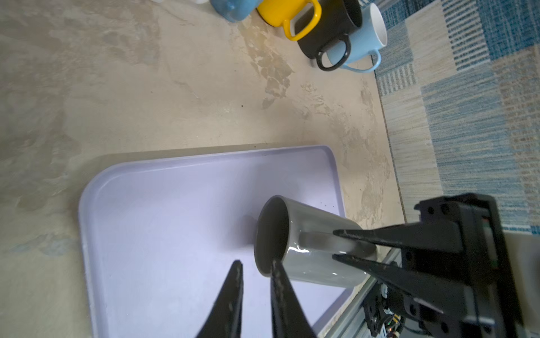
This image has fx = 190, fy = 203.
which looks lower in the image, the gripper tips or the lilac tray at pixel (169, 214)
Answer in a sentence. The gripper tips are lower in the image.
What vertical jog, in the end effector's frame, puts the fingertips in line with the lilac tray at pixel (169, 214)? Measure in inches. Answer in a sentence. The TCP, moving up or down in the gripper frame to center on the lilac tray at pixel (169, 214), needs to go 1.6 inches down.
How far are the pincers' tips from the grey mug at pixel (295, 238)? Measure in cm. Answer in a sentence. The grey mug at pixel (295, 238) is located 9.5 centimeters from the end effector's fingertips.
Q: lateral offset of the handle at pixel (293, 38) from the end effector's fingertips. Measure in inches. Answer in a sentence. For the fingers to line up with the handle at pixel (293, 38), the hand should shift 2.2 inches to the right.
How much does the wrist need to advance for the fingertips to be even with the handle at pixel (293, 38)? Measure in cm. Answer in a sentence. Moving straight along its axis, the tool tip reaches the level of the handle at pixel (293, 38) after 30.9 centimeters.
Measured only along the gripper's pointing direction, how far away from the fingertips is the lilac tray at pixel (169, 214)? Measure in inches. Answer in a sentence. The gripper's remaining advance to be level with the lilac tray at pixel (169, 214) is 3.4 inches.
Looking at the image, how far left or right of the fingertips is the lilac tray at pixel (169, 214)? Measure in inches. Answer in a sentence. The sideways correction needed to align the end effector with the lilac tray at pixel (169, 214) is 3.6 inches to the left.
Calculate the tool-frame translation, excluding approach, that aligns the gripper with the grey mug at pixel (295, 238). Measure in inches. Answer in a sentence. Aligning the claw with the grey mug at pixel (295, 238) in gripper coordinates takes 1.3 inches to the right and 2.2 inches down.
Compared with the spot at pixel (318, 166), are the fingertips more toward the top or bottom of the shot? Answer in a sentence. The fingertips are closer to the bottom edge than the spot at pixel (318, 166).
